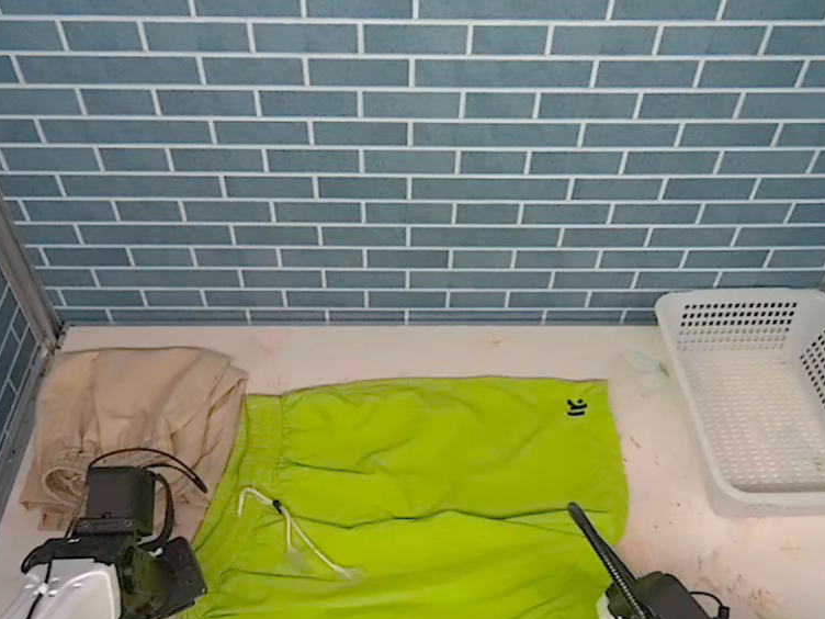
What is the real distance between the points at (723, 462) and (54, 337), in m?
0.999
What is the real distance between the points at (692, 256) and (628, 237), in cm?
10.5
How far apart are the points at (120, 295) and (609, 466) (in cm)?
77.5
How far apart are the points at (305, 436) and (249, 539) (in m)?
0.173
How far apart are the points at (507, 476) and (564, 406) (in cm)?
15.3
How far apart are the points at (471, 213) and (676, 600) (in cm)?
63.8
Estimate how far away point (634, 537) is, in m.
1.011
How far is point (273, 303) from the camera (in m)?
1.280
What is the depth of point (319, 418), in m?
1.102
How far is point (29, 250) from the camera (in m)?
1.179
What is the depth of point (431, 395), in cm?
114.8
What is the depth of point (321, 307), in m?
1.277
